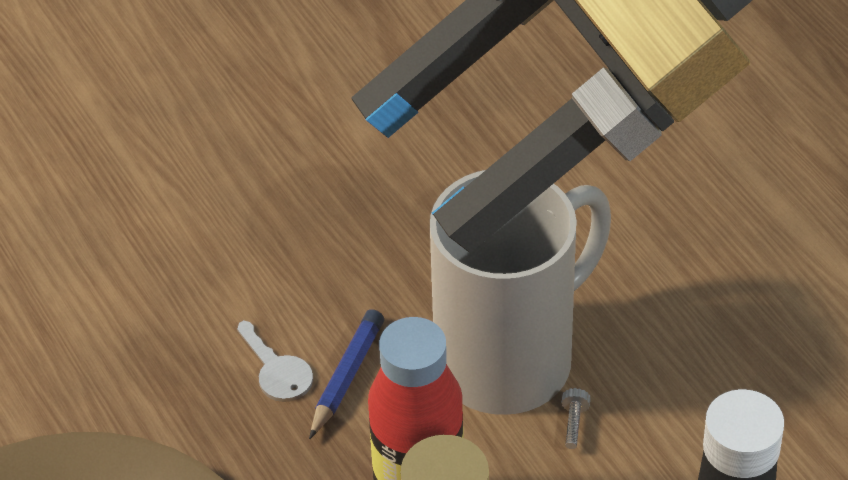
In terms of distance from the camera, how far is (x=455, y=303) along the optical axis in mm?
1156

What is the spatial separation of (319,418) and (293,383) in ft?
0.100

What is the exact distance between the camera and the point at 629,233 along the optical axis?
4.222ft

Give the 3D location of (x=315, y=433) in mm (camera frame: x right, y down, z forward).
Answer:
(-55, 97, 1198)

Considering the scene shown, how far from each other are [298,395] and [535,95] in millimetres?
249

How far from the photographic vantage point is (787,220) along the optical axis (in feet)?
4.233

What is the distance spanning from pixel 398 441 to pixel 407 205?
0.789 feet

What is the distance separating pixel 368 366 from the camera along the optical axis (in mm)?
1232

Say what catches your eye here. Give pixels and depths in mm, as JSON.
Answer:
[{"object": "bottle", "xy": [411, 394], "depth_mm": 1073}, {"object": "mug", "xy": [515, 311], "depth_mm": 1147}]

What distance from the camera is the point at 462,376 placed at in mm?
1197

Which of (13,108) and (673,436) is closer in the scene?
(673,436)

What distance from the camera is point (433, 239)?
1.145 metres

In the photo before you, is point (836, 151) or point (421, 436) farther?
point (836, 151)

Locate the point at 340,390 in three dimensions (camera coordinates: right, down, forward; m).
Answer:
(-0.043, 0.077, 1.211)

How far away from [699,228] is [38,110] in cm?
38.2

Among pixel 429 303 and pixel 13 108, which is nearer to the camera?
pixel 429 303

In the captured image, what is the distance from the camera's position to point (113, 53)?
4.550 feet

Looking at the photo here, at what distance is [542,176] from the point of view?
2.798 ft
